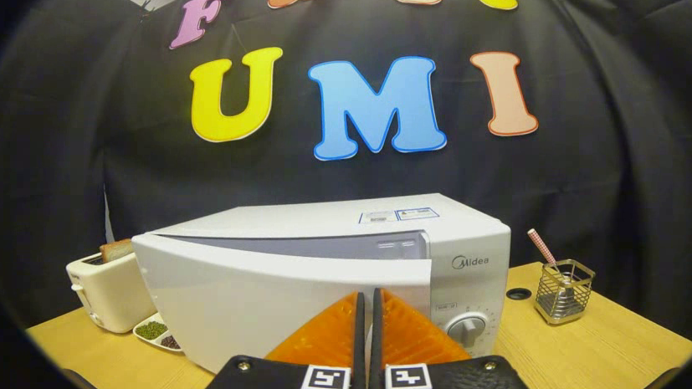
**Question:** Looking at this photo, is the pink-and-white striped straw at (542, 247) or the round white dial at (467, 327) farther from where the picture was taken?
**Answer:** the pink-and-white striped straw

**Question:** What's the range from the camera to the surface at (323, 130)?
**Answer:** 659 millimetres

**Question:** how much behind the surface at (558, 354) is the surface at (525, 220)
**Answer:** 380 millimetres

**Question:** what is distance of the surface at (265, 179) to the camera
**Answer:** 687 millimetres

**Question:** how far away is the pink-and-white striped straw at (542, 247) from the round white dial at (467, 327)
**Answer:** 283 millimetres

**Question:** Range to the surface at (541, 194)?
**Answer:** 592 millimetres

